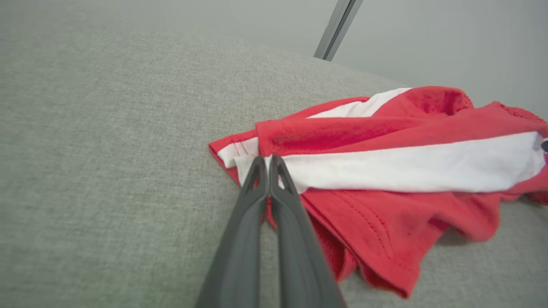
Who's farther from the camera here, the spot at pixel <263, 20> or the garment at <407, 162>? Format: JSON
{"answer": "spot at pixel <263, 20>"}
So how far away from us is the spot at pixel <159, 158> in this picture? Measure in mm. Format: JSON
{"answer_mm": 113}
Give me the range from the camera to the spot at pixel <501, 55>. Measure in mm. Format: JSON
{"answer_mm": 619}
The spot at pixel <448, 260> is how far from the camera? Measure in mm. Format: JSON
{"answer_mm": 120}
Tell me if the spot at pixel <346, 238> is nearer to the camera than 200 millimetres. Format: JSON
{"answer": true}
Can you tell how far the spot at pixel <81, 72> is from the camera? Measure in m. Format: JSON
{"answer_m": 0.144}
